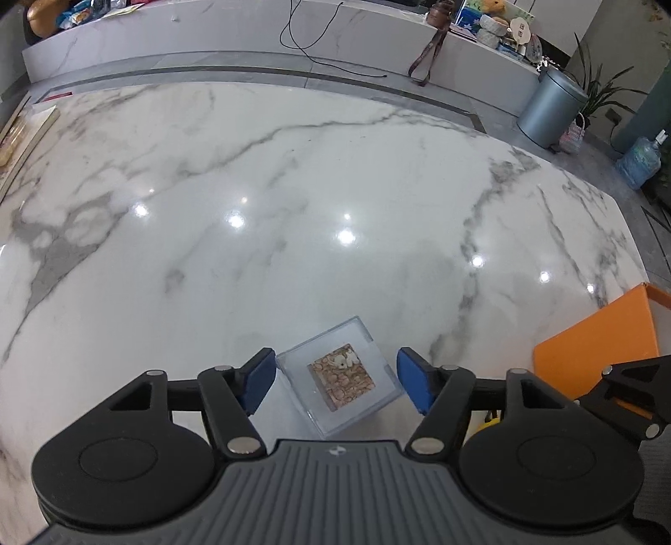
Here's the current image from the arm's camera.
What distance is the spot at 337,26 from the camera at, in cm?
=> approximately 108.0 cm
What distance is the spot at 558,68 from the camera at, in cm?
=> approximately 117.1 cm
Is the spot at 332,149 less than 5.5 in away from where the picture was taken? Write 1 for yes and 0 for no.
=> 0
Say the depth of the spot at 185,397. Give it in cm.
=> approximately 8.7 cm
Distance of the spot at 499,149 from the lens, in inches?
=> approximately 14.1 in
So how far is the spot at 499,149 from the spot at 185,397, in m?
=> approximately 0.438 m
